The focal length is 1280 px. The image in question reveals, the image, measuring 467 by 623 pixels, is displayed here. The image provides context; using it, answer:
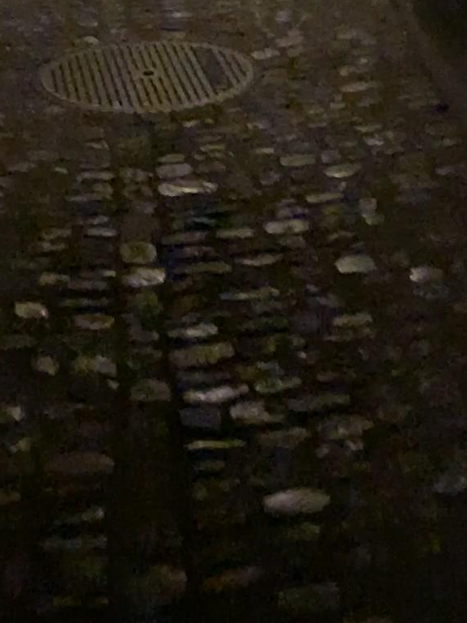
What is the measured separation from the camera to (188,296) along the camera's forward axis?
2.72 meters

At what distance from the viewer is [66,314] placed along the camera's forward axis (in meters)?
2.65

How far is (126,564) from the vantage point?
1.97 metres

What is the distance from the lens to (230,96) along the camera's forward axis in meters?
3.87

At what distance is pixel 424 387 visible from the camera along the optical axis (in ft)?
7.70

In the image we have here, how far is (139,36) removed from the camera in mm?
4501

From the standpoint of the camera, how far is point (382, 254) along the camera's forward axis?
2.84 m

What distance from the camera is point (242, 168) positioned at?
3.35 m
